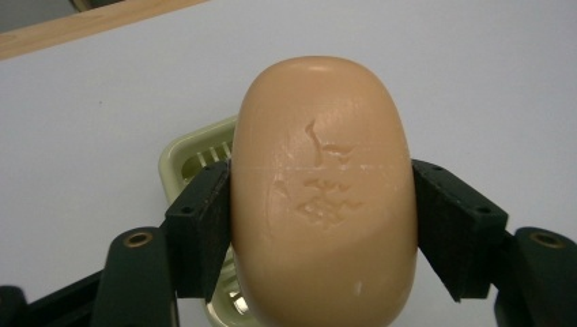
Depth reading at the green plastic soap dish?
7.4 in
